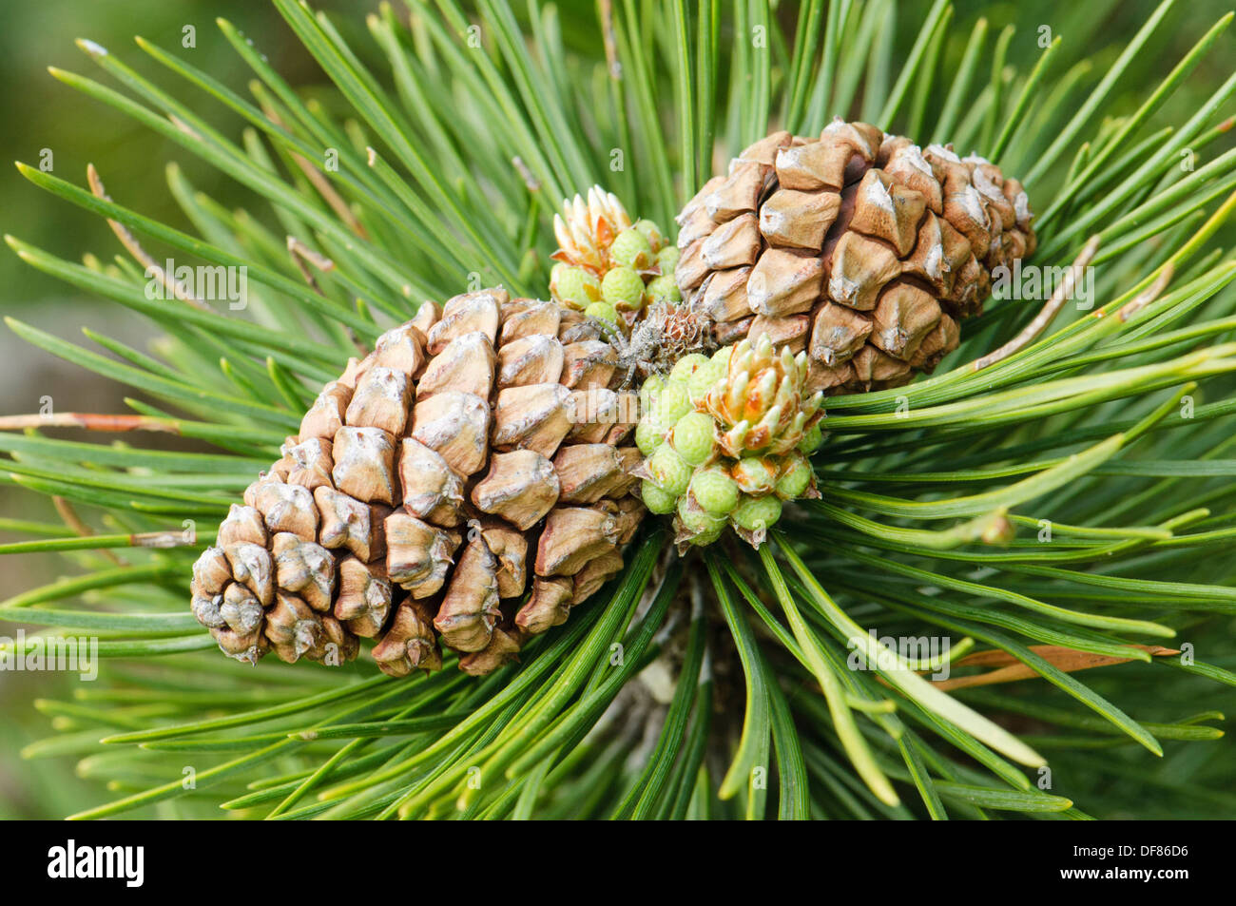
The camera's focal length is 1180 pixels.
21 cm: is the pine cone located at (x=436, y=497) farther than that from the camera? no
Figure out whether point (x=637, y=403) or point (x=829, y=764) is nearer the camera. point (x=637, y=403)
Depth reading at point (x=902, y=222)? 13.0 cm
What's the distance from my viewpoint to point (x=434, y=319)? 13.7 cm
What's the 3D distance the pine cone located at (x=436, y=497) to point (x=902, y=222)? 5.9 cm
